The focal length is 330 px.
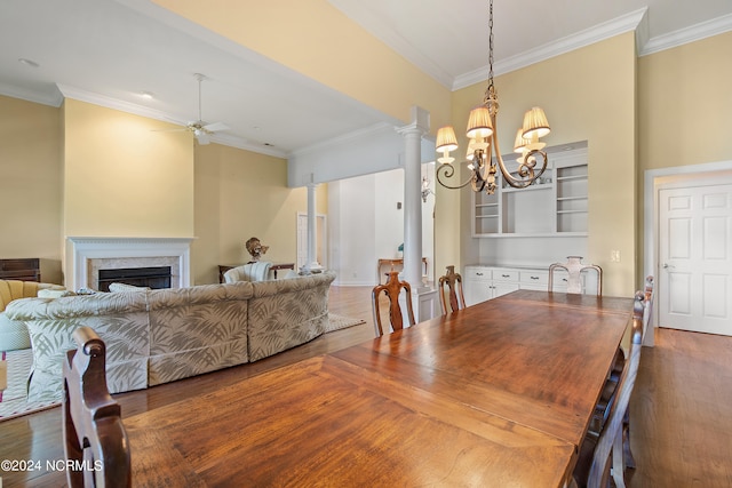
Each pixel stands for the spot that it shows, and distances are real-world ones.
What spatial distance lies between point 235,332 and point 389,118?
2.75 metres

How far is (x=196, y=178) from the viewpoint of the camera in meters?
6.48

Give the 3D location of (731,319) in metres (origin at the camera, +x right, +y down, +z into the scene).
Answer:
(4.38, 0.90, 3.99)

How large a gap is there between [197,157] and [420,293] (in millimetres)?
5232

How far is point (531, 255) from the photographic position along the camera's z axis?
481cm

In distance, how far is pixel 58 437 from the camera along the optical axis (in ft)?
6.88

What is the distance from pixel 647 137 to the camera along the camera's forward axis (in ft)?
13.1

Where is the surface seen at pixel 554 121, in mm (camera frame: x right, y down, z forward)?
(2250, -1463, 3982)

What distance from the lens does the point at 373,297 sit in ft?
6.39

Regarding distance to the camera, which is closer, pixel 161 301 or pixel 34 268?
pixel 161 301

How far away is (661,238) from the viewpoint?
438 centimetres

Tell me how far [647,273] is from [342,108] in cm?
467

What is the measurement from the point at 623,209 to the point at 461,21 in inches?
103

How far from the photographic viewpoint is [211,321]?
10.1 ft

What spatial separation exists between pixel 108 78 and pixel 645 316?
586cm

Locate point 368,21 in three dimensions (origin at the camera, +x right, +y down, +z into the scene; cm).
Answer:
(3, -218, 325)

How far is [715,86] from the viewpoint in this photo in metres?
3.61

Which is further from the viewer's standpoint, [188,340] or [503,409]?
[188,340]

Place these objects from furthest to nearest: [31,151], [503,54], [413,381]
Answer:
[31,151], [503,54], [413,381]

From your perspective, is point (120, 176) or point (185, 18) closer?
point (185, 18)

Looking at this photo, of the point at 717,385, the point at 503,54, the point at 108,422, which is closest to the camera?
the point at 108,422

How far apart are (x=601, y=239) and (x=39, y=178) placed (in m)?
7.49

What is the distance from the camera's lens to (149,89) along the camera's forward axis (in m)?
4.62
